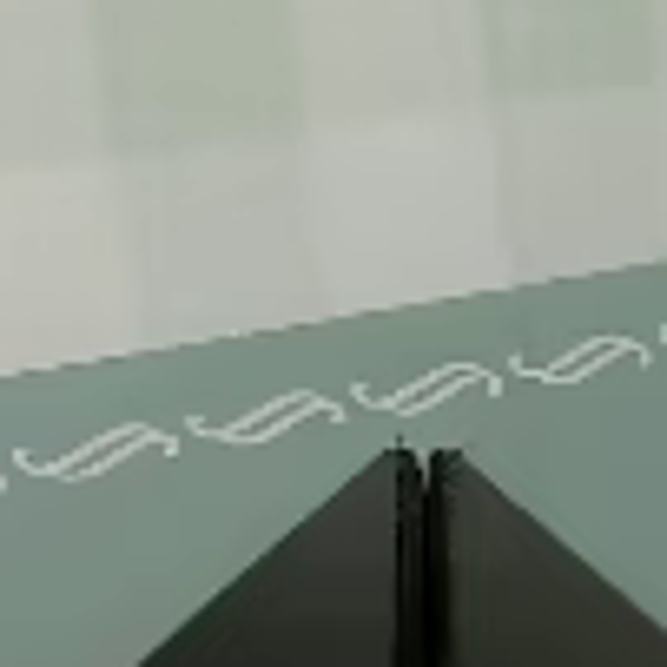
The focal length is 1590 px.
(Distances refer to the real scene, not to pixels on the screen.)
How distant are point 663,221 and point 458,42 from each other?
61 mm

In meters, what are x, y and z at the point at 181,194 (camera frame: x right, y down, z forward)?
(-0.030, -0.028, 0.317)

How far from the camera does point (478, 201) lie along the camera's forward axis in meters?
0.331

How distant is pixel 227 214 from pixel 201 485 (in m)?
0.056

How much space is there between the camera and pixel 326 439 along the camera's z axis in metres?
0.334

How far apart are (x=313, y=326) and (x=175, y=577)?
0.193 ft

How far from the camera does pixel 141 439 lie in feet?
1.065

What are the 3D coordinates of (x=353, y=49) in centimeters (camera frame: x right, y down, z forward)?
(0.4, -5.7, 31.8)

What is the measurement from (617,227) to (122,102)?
10.8 cm

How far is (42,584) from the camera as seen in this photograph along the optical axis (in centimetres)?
32.5

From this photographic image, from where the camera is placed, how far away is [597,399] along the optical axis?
0.346 metres

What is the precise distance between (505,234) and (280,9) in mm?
67

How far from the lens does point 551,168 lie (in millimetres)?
333

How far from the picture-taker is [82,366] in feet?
1.047

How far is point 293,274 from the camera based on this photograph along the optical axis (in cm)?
32.5

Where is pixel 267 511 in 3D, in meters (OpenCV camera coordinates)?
(-0.014, 0.037, 0.333)

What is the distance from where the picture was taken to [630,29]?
0.330 meters

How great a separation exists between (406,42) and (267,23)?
2.9 centimetres
